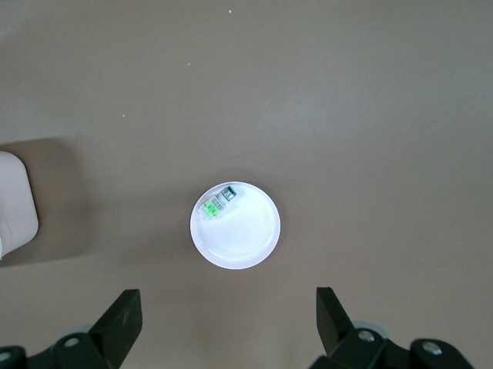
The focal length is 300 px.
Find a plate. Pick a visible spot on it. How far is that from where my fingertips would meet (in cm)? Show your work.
Where the fingertips would meet: pixel (228, 294), depth ≈ 16.4 cm
Plate: pixel (236, 240), depth ≈ 62.9 cm
Forward = object depth - fingertip depth = 62.9 - 16.4 = 46.5 cm
Right of the fingertips ≈ -1.3 cm
Down from the fingertips ≈ 5.5 cm
Distance = √(forward² + right² + down²) = √(46.5² + (-1.3)² + 5.5²) = 46.8 cm
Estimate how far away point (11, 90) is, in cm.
59.8
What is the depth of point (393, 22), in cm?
57.4
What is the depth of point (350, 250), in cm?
63.3
